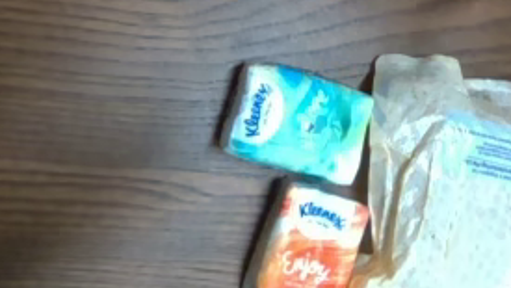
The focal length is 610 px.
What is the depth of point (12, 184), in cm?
32.6
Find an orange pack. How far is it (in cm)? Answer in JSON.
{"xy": [301, 264], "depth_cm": 33.1}
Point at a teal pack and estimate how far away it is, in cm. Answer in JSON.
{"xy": [298, 123], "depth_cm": 32.8}
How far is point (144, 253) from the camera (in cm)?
34.0
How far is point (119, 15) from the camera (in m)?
0.34
